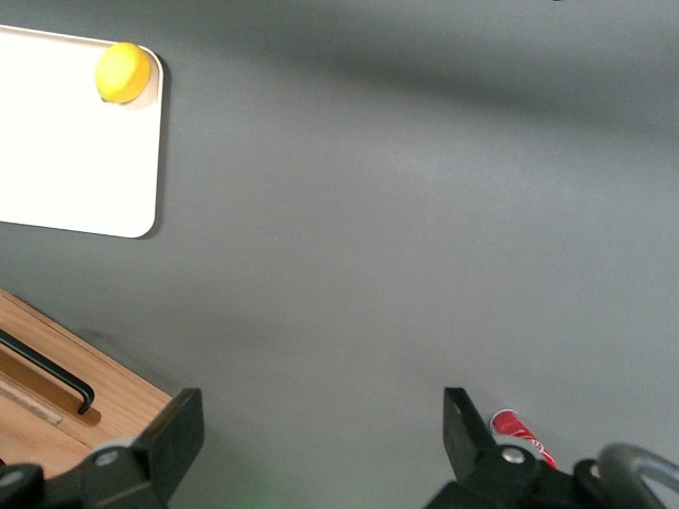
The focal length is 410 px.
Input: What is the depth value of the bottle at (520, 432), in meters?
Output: Around 0.604 meters.
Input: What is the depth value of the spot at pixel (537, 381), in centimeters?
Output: I'd say 66.2 centimeters.
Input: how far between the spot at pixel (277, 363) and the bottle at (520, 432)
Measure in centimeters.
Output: approx 38.0 centimeters
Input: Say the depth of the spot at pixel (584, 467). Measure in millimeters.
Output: Close to 90 millimeters.
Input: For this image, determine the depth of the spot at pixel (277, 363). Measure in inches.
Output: It's about 25.2 inches away.
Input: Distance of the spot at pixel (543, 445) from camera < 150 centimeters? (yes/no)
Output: Yes.
